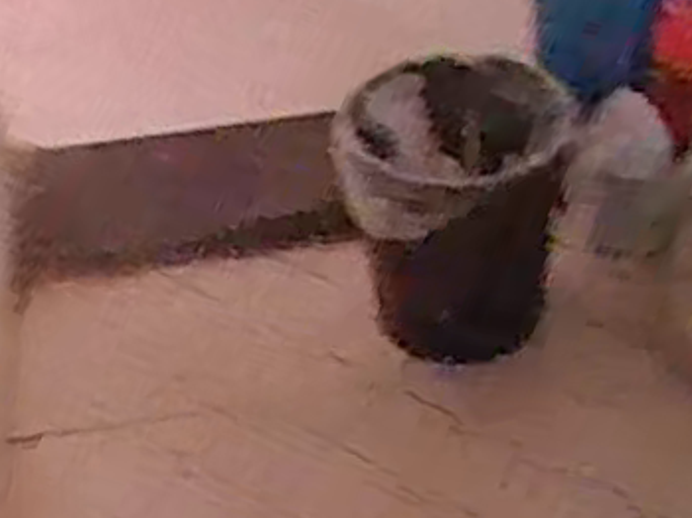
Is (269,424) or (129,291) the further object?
(129,291)

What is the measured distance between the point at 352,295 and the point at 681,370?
36.7 centimetres

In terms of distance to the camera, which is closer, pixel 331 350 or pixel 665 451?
pixel 665 451

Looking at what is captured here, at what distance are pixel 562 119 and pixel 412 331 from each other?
261 mm

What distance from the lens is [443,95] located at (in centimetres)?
124.9

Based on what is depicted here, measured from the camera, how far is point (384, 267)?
4.159 feet

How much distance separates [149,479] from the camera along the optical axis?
49.63 inches

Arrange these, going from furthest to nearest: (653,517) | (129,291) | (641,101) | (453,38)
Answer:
(453,38), (129,291), (641,101), (653,517)

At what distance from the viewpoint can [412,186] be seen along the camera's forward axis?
4.002ft

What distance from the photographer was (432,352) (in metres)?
1.336

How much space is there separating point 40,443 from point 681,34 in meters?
0.793

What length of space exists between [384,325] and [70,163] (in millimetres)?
529

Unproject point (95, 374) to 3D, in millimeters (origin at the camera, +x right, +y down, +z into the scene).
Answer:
(-269, 124, 1372)

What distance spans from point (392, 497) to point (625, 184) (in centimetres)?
39.2

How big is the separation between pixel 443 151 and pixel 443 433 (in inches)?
11.05

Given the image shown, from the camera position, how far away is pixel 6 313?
143.7 cm

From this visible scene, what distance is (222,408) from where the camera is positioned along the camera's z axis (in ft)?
4.343

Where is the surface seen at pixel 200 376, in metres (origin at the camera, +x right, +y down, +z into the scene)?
(-0.155, 0.125, 1.359)

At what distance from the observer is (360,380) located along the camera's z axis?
1.331m

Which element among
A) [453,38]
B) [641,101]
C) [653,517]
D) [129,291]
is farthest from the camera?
[453,38]

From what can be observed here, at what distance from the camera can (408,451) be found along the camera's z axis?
4.145 ft

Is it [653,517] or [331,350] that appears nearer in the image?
[653,517]

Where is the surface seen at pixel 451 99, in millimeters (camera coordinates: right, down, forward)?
(102, -153, 1251)
